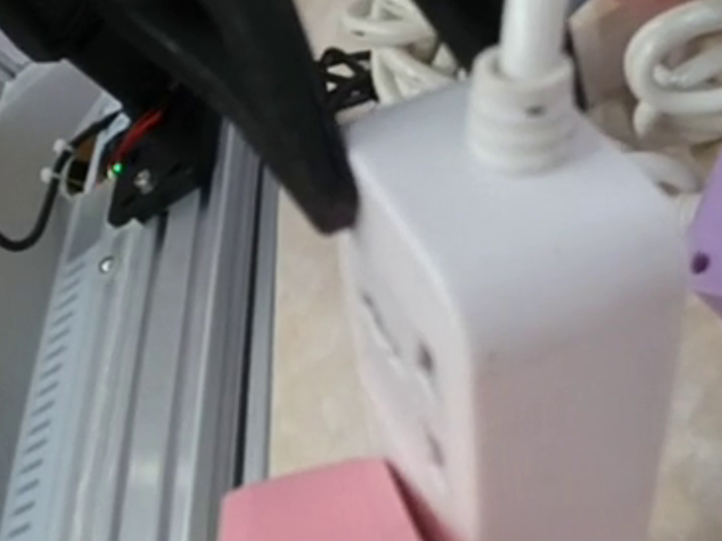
Prompt: Find the depth of pixel x=633, y=148. Give it in m.
Response: about 0.302 m

Prompt: Ranking pixel x=24, y=227 and pixel x=623, y=538 by distance from the camera, which comes out farther?
Response: pixel x=24, y=227

Prompt: What's the spatial distance between pixel x=468, y=434 and pixel x=571, y=496? Give it in m.
Response: about 0.022 m

Prompt: Given pixel x=671, y=275 and pixel x=347, y=136, return the one farther from the camera.
Response: pixel x=347, y=136

Prompt: What depth would a depth sensor at the camera report for pixel x=468, y=434? Give it in m.
Response: about 0.123 m

Prompt: Judge whether pixel x=571, y=496 lies more than 0.2 m away from the camera. Return a boolean.
Response: false

